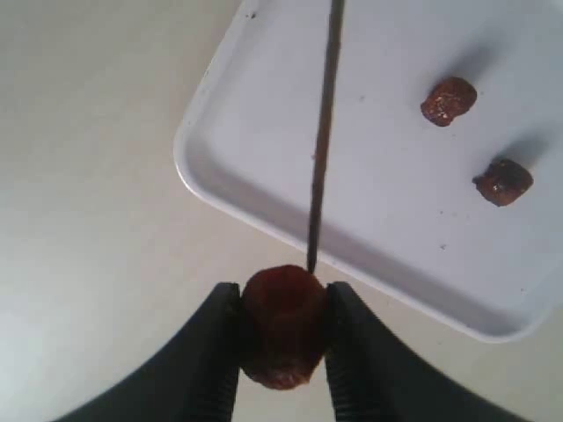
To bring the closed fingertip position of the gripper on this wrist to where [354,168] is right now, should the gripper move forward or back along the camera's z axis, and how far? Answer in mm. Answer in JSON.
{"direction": "forward", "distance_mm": 125}

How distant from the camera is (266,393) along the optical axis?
12.37 inches

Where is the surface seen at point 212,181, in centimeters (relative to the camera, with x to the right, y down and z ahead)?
(-3.8, -0.7, 24.4)

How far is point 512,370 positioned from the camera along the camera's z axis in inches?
12.47

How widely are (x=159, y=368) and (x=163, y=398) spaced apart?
0.010 meters

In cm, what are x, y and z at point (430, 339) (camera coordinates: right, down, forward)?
(10.4, 10.1, 30.1)

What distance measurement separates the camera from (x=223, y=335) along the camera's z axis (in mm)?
91

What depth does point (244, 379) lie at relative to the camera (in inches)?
12.12

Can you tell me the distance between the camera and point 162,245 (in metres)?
0.261

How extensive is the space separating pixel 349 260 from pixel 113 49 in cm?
17.6

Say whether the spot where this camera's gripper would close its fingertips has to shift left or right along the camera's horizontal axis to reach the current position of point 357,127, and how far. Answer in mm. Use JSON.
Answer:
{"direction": "right", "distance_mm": 41}

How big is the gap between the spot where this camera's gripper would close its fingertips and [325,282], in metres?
0.160

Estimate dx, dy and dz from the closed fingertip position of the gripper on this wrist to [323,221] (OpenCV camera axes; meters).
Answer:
(0.024, -0.016, 0.138)

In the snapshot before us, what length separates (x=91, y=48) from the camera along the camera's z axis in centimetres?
21.3

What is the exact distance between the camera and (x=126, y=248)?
0.260 metres

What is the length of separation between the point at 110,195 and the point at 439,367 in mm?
251

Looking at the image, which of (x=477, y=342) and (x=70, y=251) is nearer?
(x=70, y=251)

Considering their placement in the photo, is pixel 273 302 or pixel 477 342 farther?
pixel 477 342

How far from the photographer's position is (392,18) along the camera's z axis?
21.3 cm

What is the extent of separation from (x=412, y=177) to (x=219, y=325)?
0.604ft

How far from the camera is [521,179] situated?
0.231m

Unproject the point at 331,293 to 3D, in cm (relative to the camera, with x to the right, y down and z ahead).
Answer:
(1.3, 2.5, 10.8)

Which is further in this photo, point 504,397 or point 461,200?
point 504,397

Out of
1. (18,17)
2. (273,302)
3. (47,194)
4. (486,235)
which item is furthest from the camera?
(486,235)

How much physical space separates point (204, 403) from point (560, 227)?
0.880ft

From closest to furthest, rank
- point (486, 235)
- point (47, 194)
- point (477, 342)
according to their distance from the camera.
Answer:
1. point (47, 194)
2. point (486, 235)
3. point (477, 342)

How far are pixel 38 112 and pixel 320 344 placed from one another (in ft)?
0.645
